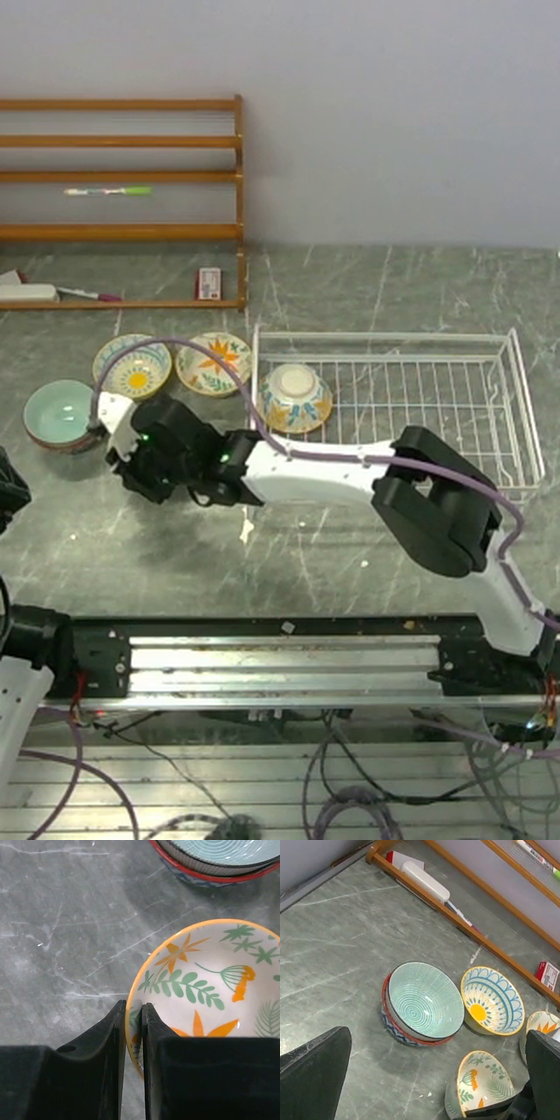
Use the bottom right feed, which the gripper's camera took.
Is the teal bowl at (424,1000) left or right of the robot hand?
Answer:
left
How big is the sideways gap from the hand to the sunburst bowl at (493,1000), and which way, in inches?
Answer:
right by 3.4 in
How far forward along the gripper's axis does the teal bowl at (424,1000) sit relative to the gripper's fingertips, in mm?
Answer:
about 209 mm
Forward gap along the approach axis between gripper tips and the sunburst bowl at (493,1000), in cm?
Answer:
about 28.1 cm
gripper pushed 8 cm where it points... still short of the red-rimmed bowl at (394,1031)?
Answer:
yes
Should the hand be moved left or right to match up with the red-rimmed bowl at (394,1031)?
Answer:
left
